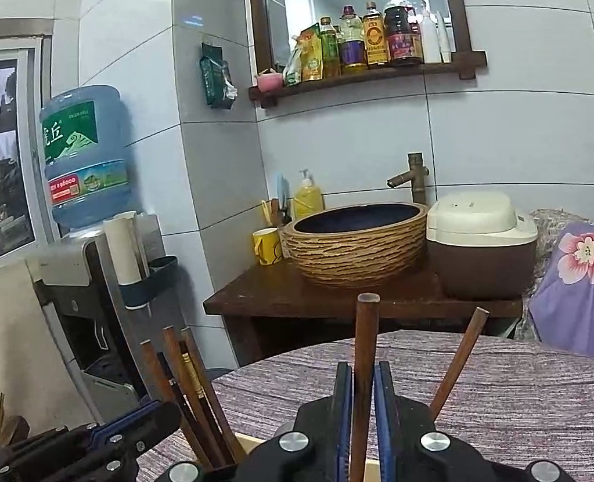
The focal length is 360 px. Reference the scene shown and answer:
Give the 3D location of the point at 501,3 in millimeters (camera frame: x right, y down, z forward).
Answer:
(584, -782, 805)

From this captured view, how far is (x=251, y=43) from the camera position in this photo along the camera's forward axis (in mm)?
1175

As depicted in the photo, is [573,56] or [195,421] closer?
[195,421]

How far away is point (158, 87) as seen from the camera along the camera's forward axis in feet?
2.97

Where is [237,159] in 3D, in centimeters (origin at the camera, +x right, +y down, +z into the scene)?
(-20.1, -26.9, 114.8)

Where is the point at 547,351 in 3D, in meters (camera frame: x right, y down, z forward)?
(0.371, 0.160, 0.418)

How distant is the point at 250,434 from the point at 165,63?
0.94m

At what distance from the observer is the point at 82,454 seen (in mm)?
137

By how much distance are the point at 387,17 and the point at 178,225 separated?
859mm

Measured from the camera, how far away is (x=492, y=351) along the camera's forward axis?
464mm

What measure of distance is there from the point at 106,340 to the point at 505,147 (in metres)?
1.30

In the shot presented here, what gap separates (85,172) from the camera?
832 millimetres

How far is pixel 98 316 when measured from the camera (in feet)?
2.78

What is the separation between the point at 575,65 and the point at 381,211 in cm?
80.5

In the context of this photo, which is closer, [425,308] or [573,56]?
[425,308]

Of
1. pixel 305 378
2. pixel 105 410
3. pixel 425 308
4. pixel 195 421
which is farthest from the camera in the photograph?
pixel 105 410

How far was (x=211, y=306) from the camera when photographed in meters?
0.95

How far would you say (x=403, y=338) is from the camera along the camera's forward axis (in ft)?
1.86

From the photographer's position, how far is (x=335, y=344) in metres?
0.60

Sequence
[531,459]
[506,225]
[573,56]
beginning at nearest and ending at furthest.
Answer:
[531,459] → [506,225] → [573,56]

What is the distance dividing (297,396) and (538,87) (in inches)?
42.34

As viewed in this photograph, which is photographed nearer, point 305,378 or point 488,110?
point 305,378

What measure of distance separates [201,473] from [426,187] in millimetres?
1114
